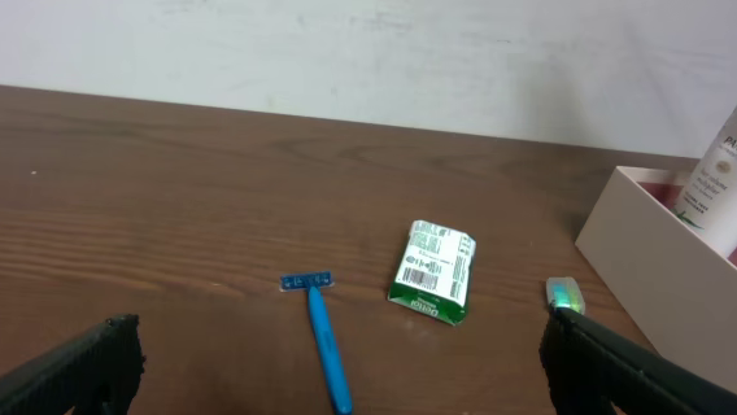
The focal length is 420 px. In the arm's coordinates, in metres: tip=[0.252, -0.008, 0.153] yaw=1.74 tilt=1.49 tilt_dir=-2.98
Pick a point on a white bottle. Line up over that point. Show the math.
White bottle: pixel (710, 206)
Going straight down, the gripper lands: below the picture
Offset right in the picture ≈ 0.284 m
Offset up in the picture ≈ 0.188 m
Picture right, in the arm's axes = (cos(yaw), sin(yaw)) = (cos(1.74), sin(1.74)) = (-0.168, 0.986)
Picture up, in the arm's axes = (-sin(yaw), cos(yaw)) = (-0.986, -0.168)
Move = offset right · picture right + offset up · picture up = 0.284 · (-0.168, 0.986) + 0.188 · (-0.986, -0.168) = (-0.233, 0.248) m
Goal = tip + move = (0.252, -0.008) + (-0.233, 0.248) = (0.019, 0.240) m
Length of the move = √((-0.233)² + 0.248²) = 0.340 m
Lined up already (within 0.02 m)? 0.340 ≥ 0.02, so no
